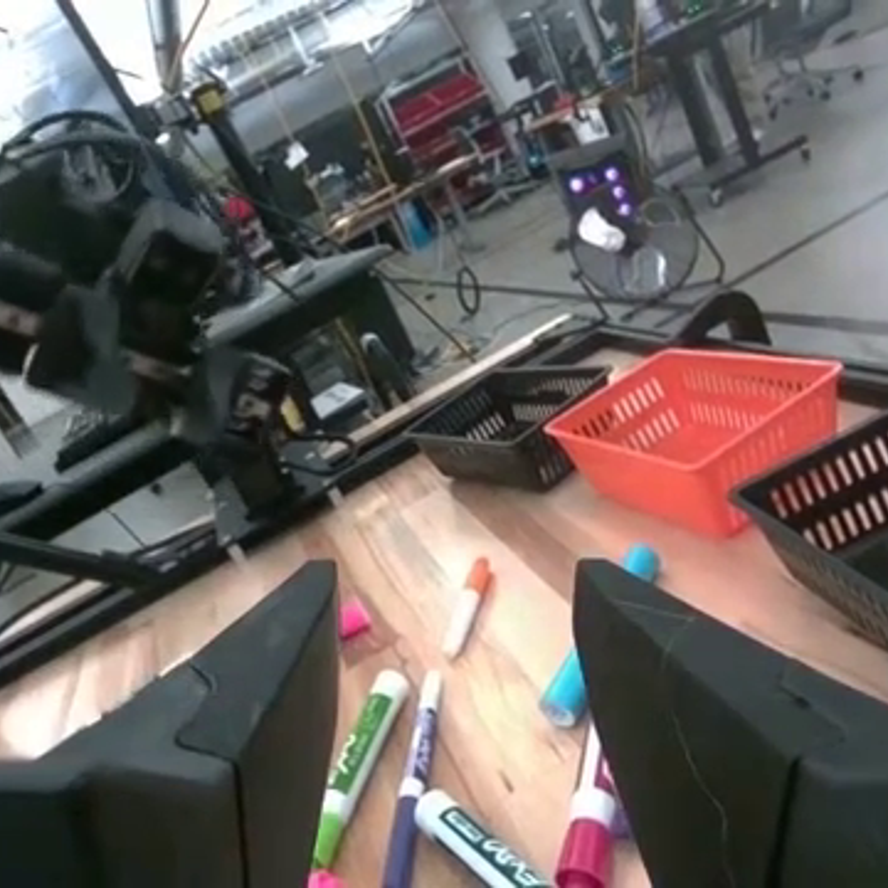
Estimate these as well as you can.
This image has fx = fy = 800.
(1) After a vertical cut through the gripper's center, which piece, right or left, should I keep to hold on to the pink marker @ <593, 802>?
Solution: right
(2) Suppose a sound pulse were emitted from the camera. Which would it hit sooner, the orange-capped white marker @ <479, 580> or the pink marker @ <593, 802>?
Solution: the pink marker
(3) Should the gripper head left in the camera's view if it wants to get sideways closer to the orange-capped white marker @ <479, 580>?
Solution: no
